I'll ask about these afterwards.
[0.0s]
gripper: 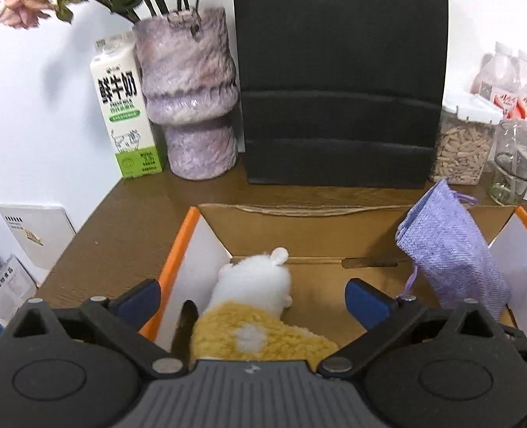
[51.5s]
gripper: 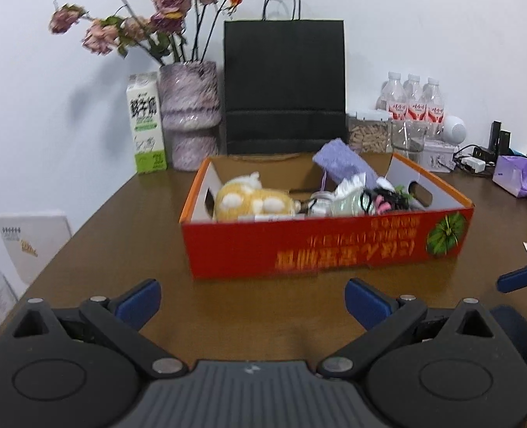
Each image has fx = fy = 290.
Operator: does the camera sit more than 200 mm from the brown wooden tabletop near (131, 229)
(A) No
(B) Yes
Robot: (B)
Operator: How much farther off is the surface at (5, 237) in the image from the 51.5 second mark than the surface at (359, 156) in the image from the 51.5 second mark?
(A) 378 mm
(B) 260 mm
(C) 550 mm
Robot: (A)
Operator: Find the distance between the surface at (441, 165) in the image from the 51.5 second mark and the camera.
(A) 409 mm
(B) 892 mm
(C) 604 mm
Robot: (C)
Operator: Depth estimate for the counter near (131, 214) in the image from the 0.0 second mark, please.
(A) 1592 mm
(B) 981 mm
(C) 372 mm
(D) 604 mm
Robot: (C)
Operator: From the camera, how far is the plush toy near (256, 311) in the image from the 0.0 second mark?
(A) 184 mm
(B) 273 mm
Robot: (A)
